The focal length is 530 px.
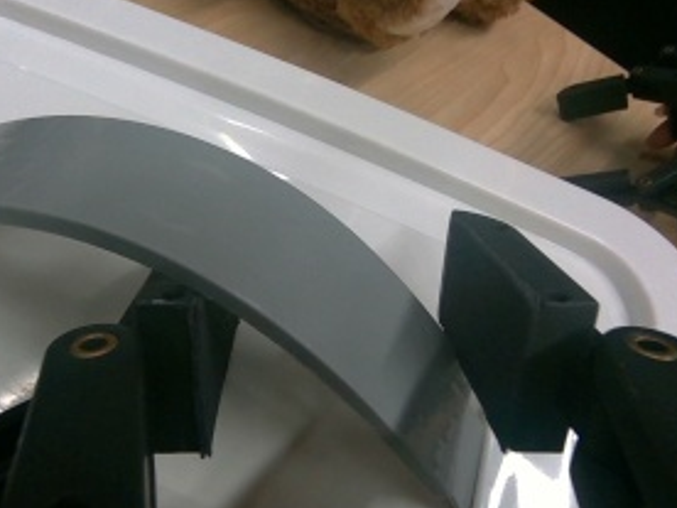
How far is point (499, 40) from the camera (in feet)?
1.343

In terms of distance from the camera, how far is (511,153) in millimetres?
350

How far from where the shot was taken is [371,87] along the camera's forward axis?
13.73 inches

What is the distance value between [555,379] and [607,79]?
1.125ft

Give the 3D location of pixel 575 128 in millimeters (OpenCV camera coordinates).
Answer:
(163, -87, 380)

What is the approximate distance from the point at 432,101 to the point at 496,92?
0.175 feet

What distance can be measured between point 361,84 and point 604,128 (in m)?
0.177

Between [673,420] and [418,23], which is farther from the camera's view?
[418,23]

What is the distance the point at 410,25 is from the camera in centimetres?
29.3

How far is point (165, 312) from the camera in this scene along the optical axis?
0.071 meters

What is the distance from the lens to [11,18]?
0.454 ft

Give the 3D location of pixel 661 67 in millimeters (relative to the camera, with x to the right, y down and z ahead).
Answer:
(201, -117, 346)

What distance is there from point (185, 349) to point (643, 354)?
0.058 meters

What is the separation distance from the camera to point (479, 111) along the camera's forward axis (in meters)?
0.363

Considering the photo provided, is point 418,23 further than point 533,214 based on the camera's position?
Yes

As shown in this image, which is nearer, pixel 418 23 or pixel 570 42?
pixel 418 23

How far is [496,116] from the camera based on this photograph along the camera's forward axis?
365 mm
